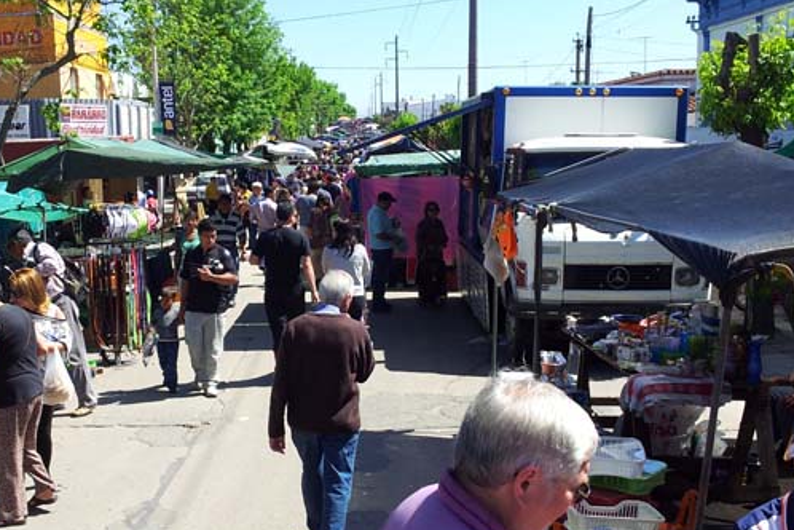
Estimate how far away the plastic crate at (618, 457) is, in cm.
571.1
